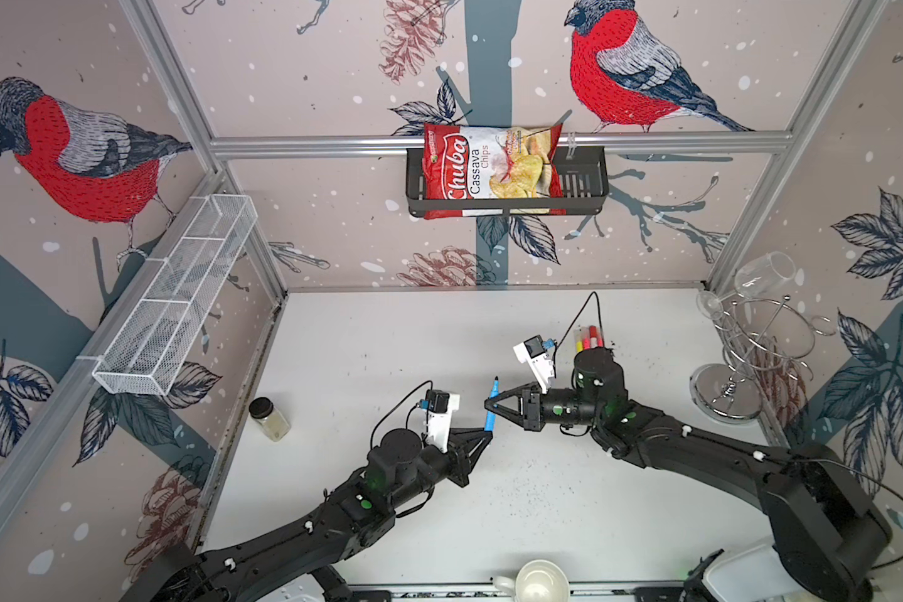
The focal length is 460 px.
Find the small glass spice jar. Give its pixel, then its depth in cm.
(265, 413), 88.6 cm
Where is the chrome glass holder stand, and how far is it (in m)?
(768, 335), 1.034 m
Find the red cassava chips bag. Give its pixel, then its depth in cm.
(468, 171), 89.9 cm
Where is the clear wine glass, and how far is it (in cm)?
(777, 267), 82.4 cm
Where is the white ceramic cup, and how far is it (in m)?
(541, 586), 0.766 m
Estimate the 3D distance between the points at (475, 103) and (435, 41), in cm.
13.3
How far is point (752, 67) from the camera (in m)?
0.856
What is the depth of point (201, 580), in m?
0.450
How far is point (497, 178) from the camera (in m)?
0.899
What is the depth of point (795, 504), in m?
0.440
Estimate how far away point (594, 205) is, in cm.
93.7
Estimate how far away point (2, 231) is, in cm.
55.4
